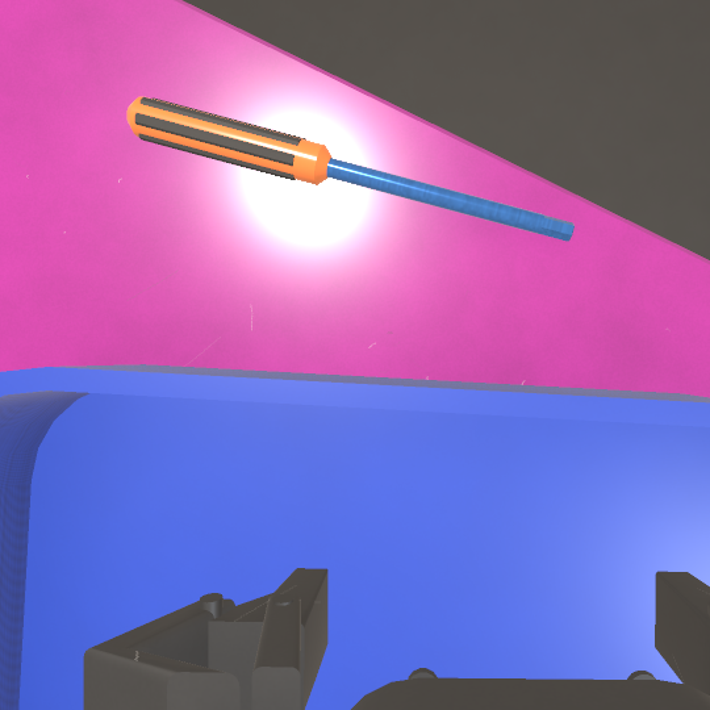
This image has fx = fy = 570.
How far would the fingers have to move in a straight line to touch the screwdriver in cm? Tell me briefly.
Something like 14.0 cm.
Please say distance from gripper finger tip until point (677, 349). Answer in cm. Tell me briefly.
10.4 cm, roughly.
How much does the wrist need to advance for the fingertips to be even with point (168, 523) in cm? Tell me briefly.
Around 4.6 cm forward.
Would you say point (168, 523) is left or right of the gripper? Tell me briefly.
Left!
